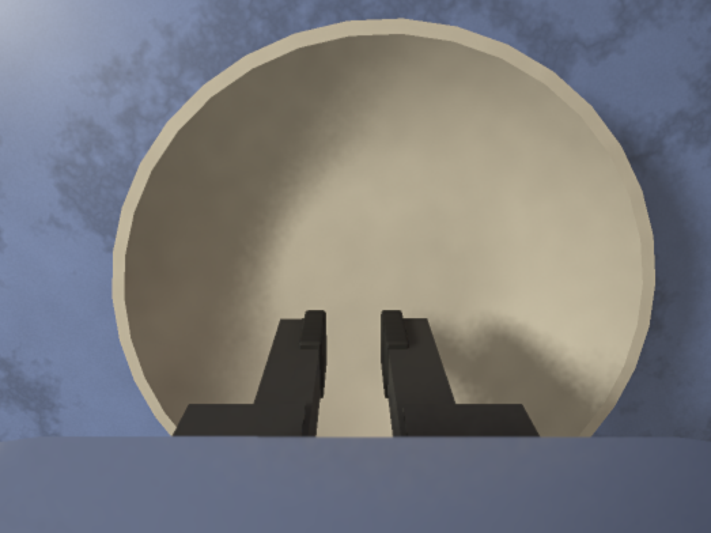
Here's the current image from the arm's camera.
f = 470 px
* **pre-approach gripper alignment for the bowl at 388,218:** Right by 10 millimetres and up by 22 millimetres
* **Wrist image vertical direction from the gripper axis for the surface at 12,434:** Down
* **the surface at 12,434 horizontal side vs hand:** Left
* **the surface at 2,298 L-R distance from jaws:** Left by 113 millimetres
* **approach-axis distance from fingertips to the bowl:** 30 millimetres
